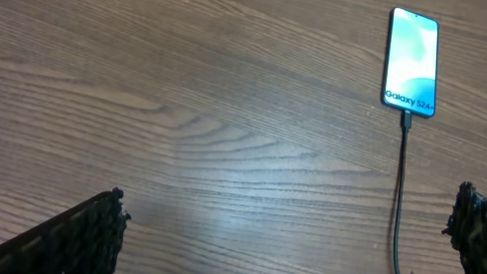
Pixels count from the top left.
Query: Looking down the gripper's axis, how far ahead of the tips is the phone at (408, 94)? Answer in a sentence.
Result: The forward distance from the fingertips along the approach axis to the phone at (408, 94) is 31.4 cm.
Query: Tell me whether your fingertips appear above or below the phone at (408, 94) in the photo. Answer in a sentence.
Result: The fingertips appear below the phone at (408, 94) in the photo.
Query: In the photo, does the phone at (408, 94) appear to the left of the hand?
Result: nope
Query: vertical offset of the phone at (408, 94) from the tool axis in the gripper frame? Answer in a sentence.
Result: The up/down move of the end effector in its own frame that lines it up with the phone at (408, 94) is 11.3 cm down.
